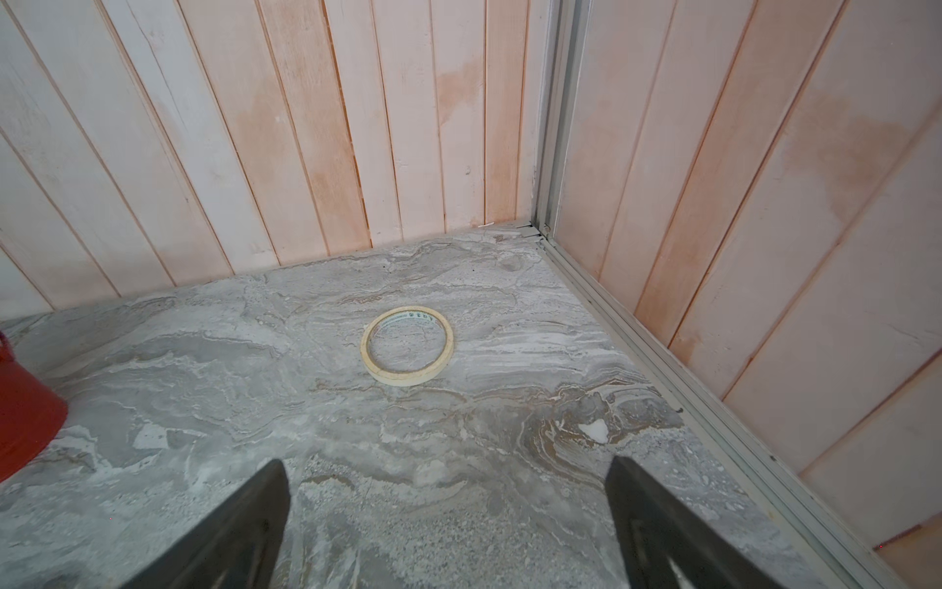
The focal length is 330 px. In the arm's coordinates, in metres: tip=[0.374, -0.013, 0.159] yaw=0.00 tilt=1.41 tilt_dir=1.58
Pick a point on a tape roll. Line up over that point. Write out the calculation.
Tape roll: pixel (397, 379)
Where the gripper would land: below the image
Offset right in the image ≈ -0.063 m
Offset up in the image ≈ 0.152 m
Image right, in the arm's axes = (cos(yaw), sin(yaw)) = (cos(0.00), sin(0.00)) = (1.000, 0.000)
Image up, in the arm's axes = (-sin(yaw), cos(yaw)) = (0.000, 1.000)
Move = offset right × image right + offset up × image up = -0.063 × (1.000, 0.000) + 0.152 × (0.000, 1.000) = (-0.063, 0.152) m
Goal = tip + move = (0.374, -0.013) + (-0.063, 0.152) = (0.311, 0.139) m
Length of the move = √((-0.063)² + 0.152²) = 0.165 m
Lined up to begin with (within 0.02 m)? 0.165 ≥ 0.02, so no
